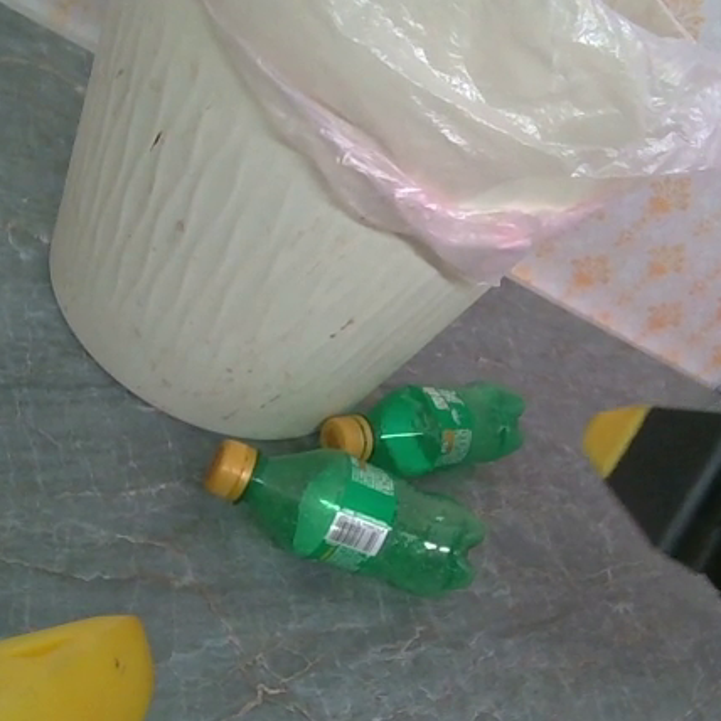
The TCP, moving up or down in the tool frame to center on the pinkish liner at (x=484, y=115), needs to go 6 centimeters up.
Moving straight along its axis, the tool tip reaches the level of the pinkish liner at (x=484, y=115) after 18 centimeters.
